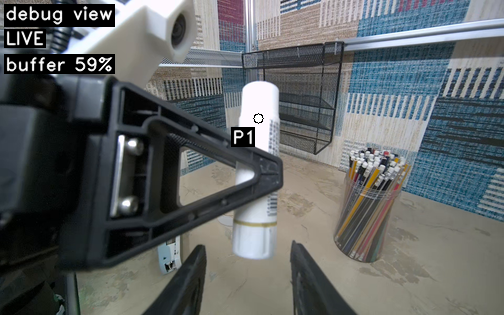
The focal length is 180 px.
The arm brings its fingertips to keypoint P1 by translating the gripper 0.6 centimetres right, 6.0 centimetres up and 3.4 centimetres forward.
